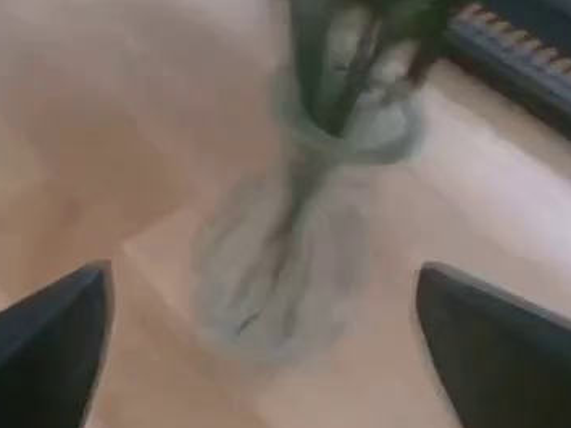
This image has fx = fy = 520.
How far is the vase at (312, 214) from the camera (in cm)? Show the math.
True size ≈ 6.6 cm
Endpoints: (238, 186), (368, 236)
Apparent size = sqrt((368 - 238)^2 + (236 - 186)^2) = 139 px
Depth = focal length * true size / apparent size = 520 * 6.6 / 139 = 24.7 cm
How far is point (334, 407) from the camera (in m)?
0.198
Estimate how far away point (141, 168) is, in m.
0.251
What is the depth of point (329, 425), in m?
0.194
